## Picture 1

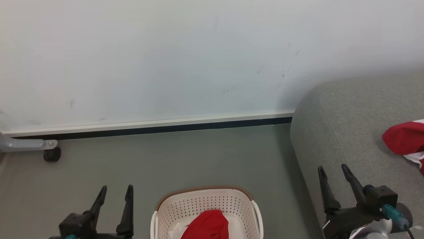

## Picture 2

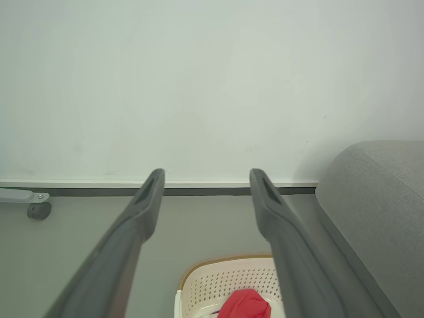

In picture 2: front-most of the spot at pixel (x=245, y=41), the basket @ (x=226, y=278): basket @ (x=226, y=278)
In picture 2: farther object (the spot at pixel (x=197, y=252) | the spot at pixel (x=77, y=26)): spot at pixel (x=197, y=252)
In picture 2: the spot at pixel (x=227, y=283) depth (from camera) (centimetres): 50.1
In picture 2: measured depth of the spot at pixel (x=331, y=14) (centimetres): 56.4
